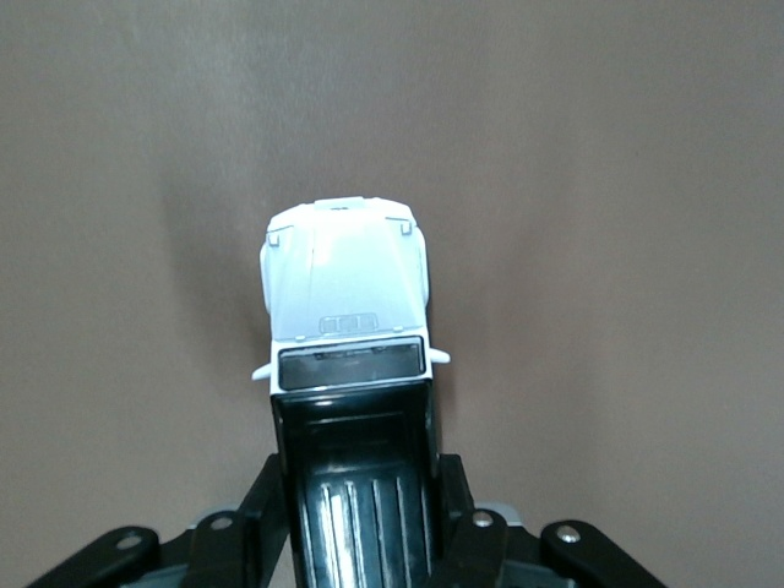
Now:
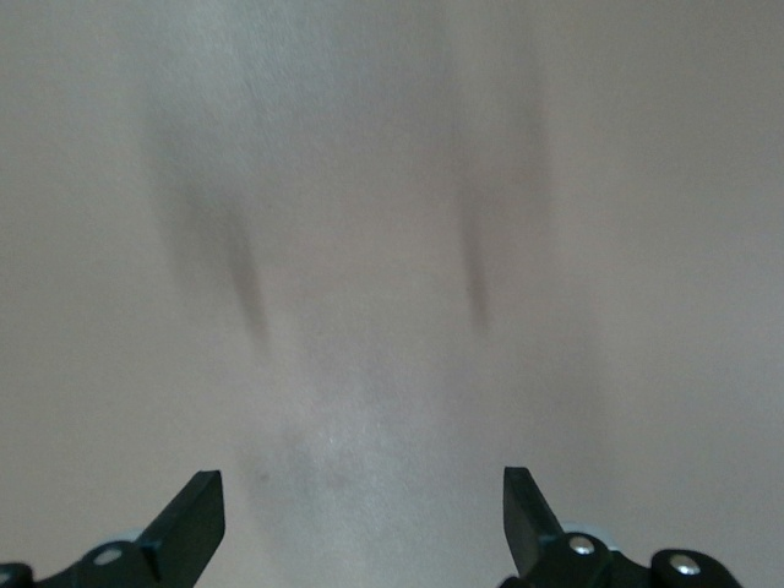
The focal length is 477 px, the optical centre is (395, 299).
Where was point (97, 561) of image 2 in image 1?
on the gripper
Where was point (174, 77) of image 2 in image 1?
[184, 452]
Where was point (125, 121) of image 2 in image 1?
[127, 490]
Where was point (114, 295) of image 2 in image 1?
out of view
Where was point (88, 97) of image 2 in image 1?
[92, 466]
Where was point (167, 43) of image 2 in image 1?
[181, 421]
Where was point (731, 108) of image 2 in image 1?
[742, 500]
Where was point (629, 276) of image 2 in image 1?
out of view
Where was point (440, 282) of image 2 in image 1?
out of view
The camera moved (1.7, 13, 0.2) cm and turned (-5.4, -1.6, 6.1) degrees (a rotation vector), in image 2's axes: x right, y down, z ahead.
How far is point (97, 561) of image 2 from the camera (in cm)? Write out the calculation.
Same point in image 1: it moves with the camera, so can't triangulate
Depth by eye ≈ 10.2 cm
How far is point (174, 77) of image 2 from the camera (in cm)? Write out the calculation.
Same point in image 1: (184, 452)
Lens distortion: small
With the camera's turn undone = (184, 452) rotated by (5.4, 1.6, -6.1) degrees = (219, 422)
Shift in y = 422 - 77 = 345 px
Pixels from centre = 422 - 299 = 123 px
Depth = (focal length · move down - pixels from centre · move ahead) / shift = (477 · 13 - 123 · 0.2) / 345 = (6201 - 24.6) / 345 = 6176.4 / 345 = 17.9 cm
